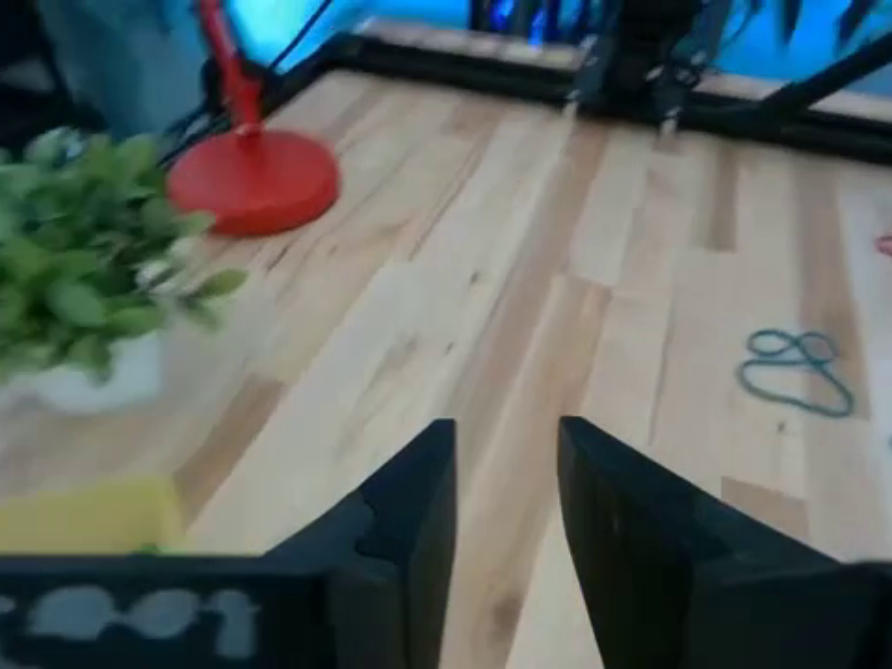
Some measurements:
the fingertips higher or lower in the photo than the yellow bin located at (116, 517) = higher
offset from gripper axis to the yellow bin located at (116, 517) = left 16.2 centimetres, down 10.9 centimetres
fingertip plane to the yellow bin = 12.6 centimetres
